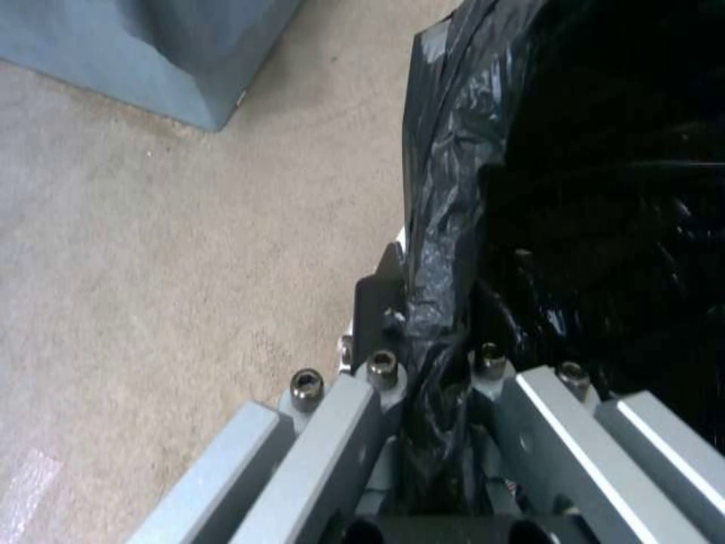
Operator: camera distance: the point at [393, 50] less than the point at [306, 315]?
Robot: no
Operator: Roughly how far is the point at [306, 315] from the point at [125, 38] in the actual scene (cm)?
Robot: 36.6 cm
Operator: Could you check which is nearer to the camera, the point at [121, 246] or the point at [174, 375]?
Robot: the point at [174, 375]
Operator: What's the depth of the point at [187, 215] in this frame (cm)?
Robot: 50.5 cm
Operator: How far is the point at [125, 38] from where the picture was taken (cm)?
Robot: 47.6 cm
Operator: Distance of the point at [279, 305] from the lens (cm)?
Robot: 44.3 cm
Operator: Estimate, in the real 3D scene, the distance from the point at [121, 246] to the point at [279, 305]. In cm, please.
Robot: 24.2 cm
